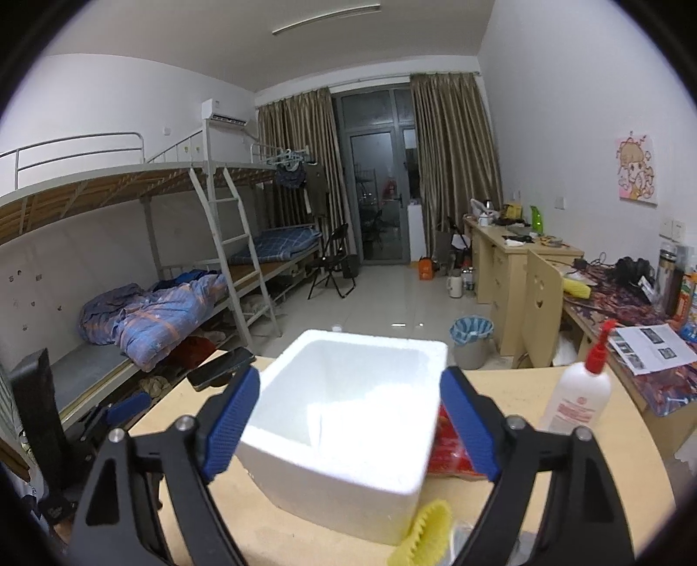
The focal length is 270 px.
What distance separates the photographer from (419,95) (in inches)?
105.60

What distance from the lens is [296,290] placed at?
3.252 meters

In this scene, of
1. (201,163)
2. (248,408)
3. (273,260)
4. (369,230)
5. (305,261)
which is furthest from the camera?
(369,230)

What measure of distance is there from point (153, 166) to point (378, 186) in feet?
9.622

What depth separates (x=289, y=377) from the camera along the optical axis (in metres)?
0.270

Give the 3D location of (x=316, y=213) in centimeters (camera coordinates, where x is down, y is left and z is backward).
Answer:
(-107.7, 42.8, -332.3)

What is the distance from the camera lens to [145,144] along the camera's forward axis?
5.711 ft

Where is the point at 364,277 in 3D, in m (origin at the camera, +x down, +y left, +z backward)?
(-0.244, -0.196, -3.441)

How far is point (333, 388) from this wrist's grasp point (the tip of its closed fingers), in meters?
0.218

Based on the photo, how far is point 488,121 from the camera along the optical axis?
2552 mm

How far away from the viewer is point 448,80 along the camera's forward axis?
246.0 centimetres

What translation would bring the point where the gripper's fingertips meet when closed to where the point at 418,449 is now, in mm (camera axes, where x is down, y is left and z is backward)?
(66, -46, -26)

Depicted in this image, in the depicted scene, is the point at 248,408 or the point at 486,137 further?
the point at 486,137

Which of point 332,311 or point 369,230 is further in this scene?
point 369,230

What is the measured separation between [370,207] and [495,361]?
2.769m

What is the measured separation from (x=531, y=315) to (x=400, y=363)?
2.912 ft

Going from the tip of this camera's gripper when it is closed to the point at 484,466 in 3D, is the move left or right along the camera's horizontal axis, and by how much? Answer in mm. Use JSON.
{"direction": "right", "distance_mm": 43}

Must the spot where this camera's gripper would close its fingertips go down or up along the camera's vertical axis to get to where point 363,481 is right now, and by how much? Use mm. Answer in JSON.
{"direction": "down", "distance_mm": 78}

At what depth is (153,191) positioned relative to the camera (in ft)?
5.819

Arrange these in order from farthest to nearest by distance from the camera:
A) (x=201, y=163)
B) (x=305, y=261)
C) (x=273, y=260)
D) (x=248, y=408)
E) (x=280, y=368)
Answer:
(x=305, y=261), (x=273, y=260), (x=201, y=163), (x=280, y=368), (x=248, y=408)

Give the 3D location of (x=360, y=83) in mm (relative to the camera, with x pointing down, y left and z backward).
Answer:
(-2965, -145, -2849)

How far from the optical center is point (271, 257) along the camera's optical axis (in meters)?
2.983

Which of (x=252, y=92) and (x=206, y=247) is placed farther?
(x=252, y=92)

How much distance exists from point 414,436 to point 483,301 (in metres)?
2.434

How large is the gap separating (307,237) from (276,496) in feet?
10.915

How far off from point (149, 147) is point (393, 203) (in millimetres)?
3145

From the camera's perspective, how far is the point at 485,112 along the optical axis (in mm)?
2511
